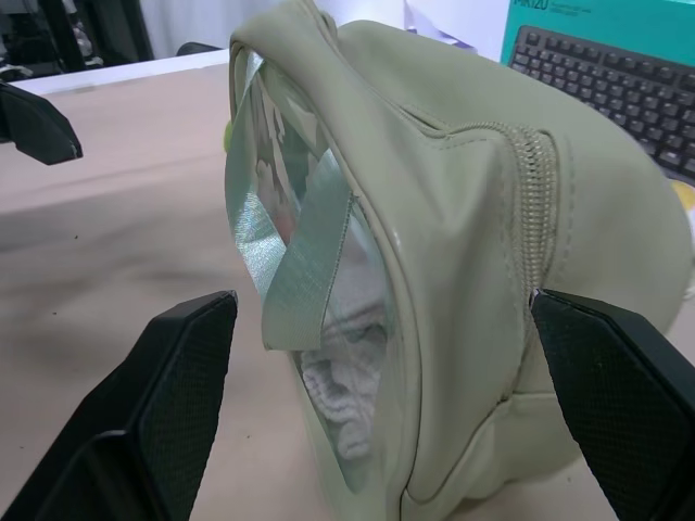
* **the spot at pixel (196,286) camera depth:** 30 cm
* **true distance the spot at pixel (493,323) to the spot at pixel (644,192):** 5 cm
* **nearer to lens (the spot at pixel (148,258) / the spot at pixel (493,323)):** the spot at pixel (493,323)
